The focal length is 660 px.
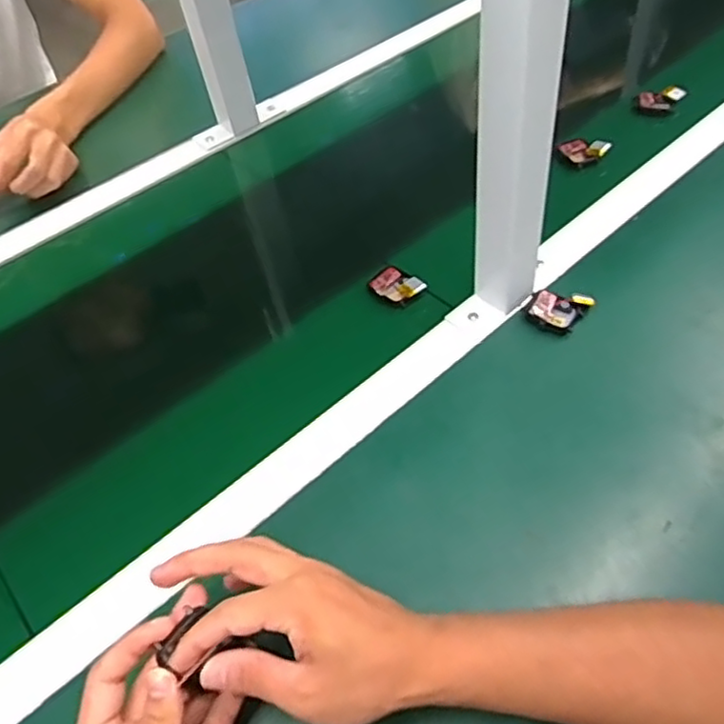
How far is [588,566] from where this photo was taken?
0.44m

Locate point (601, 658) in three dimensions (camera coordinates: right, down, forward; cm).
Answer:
(12.3, 15.2, 34.0)

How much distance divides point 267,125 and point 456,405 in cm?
48.7

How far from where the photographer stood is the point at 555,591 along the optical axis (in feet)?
1.44

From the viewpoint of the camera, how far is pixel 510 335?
1.832 feet

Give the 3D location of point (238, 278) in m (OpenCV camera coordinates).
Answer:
(-0.236, -0.161, 1.268)

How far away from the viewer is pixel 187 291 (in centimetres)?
122.6

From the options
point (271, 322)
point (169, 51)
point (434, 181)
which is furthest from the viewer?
point (271, 322)

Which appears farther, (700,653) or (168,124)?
(168,124)

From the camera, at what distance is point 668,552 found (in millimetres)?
439

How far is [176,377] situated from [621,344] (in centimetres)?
93.7

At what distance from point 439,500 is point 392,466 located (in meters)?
0.04

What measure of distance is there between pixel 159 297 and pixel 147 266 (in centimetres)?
6.5

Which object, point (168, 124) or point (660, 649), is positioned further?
point (168, 124)

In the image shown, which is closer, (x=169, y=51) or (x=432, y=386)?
(x=432, y=386)

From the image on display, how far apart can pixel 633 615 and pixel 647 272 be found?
13.30 inches

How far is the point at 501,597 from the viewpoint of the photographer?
0.45m

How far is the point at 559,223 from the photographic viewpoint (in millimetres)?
710

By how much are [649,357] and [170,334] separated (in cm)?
92.9

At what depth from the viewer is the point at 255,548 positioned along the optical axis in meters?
0.38

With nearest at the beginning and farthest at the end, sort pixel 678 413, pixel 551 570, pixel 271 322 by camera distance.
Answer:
pixel 551 570 < pixel 678 413 < pixel 271 322

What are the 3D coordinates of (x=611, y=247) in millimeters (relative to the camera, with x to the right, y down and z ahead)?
(238, -110, 613)

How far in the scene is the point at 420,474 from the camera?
1.591ft
